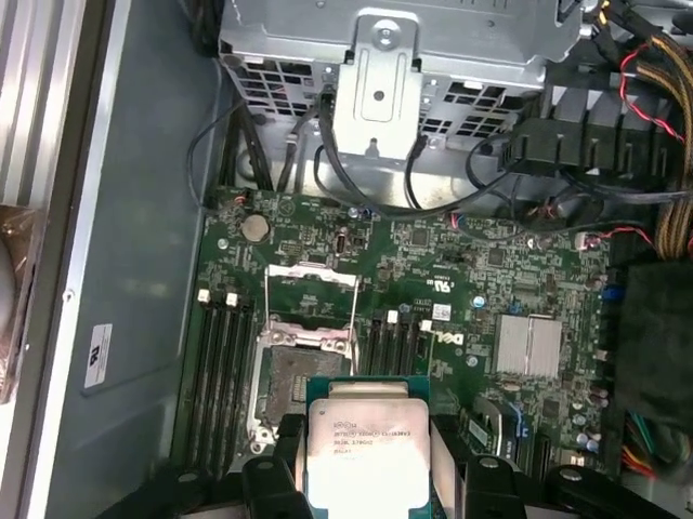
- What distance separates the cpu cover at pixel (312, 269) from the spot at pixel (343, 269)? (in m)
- approximately 0.023 m
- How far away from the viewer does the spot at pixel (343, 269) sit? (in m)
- approximately 0.321 m
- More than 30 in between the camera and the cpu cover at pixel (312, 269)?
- no
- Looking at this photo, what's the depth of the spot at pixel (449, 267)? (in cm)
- approximately 32.0 cm
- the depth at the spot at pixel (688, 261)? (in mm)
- approximately 247 mm
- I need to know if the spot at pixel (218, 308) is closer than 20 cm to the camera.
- no
